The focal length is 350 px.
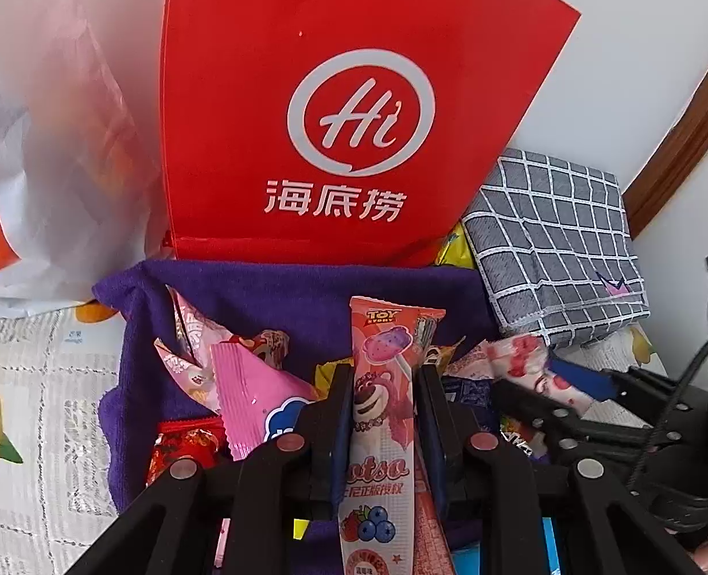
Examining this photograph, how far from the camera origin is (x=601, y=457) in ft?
0.33

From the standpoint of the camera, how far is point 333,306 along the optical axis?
0.903 ft

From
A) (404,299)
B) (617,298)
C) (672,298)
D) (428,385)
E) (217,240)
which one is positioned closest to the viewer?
(428,385)

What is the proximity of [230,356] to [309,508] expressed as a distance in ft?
0.37

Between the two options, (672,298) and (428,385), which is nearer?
(428,385)

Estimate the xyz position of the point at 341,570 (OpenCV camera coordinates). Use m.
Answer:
(-0.010, 0.147, 0.141)

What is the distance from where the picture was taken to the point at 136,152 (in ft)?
0.67

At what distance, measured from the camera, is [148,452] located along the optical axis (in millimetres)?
162

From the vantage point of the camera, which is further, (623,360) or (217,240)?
(623,360)

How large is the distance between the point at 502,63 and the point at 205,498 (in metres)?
0.24

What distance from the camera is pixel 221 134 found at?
0.17m

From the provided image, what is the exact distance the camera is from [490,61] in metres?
0.16

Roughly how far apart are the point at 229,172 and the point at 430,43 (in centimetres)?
13.4

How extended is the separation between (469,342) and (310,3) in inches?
10.89

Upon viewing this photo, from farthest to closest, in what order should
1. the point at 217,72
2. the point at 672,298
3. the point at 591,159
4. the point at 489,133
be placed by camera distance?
the point at 672,298 > the point at 591,159 > the point at 489,133 > the point at 217,72

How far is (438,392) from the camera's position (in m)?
0.10

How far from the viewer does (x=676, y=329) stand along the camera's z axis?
0.44m

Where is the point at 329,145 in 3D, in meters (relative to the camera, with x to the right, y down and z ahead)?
(-0.015, -0.082, 0.192)

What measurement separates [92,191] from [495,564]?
244 millimetres

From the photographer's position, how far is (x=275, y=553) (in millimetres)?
47

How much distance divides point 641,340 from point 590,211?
0.21 meters

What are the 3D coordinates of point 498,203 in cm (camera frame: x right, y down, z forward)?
(14.6, -8.7, 33.2)

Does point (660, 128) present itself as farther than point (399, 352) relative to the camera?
Yes
